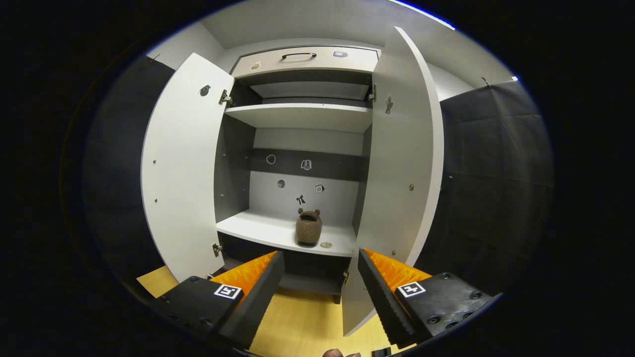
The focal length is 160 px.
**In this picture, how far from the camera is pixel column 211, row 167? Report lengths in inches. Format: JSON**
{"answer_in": 16.0}

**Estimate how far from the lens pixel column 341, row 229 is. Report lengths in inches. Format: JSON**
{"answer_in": 23.0}

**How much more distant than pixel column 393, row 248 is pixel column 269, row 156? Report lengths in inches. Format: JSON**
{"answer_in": 20.2}

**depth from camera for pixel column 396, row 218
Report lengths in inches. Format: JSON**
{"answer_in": 7.9}

